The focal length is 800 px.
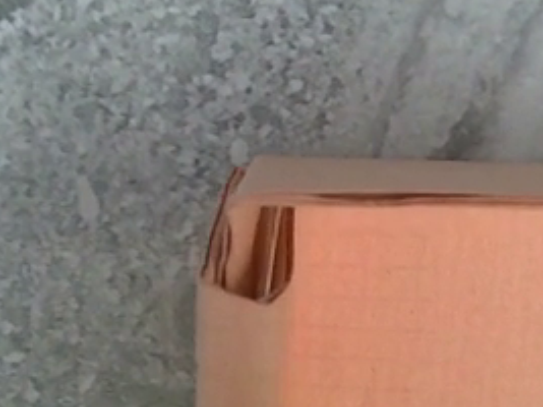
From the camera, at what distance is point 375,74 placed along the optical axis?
0.318ft

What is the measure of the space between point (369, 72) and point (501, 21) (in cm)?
1.6

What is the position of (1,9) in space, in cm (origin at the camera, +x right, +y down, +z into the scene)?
(-3.3, -2.4, 9.6)

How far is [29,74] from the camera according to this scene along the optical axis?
98 mm

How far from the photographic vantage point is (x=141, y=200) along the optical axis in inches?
4.01

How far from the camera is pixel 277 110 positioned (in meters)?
0.098

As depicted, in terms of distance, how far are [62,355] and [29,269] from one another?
0.51 inches

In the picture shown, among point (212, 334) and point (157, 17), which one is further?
point (157, 17)

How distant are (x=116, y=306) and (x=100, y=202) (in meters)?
0.014

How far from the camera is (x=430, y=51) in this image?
0.315ft

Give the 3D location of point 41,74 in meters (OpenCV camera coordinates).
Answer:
(-0.029, -0.016, 0.098)

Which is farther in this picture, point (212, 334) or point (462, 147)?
point (462, 147)

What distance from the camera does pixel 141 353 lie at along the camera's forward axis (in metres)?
0.107

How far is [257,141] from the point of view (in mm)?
99

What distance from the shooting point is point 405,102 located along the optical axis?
9.8cm

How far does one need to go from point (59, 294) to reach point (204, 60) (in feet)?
0.120

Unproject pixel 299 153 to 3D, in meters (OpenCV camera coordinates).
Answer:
(0.003, -0.006, 0.100)

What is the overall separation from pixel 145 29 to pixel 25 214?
0.095ft

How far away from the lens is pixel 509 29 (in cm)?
9.5

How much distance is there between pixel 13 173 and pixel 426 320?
2.20 inches
